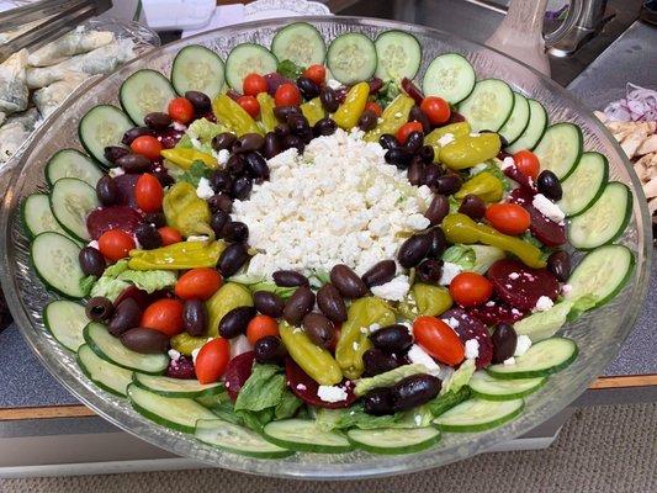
| the greek salad at x=323, y=244 → the cucumber slice at x=395, y=439 length | 14.3 cm |
| the cucumber slice at x=395, y=439 range from camera | 49.8 cm |
| est. distance the spot at x=454, y=279 to the cherry tomato at x=439, y=340 | 5.6 cm |
| camera depth of the pepperoncini pepper at x=489, y=238 | 59.9 cm |
| the kalamata olive at x=414, y=391/the greek salad farther from lens | the greek salad |
| range to the sliced red beet at x=522, y=284 | 58.9 cm |
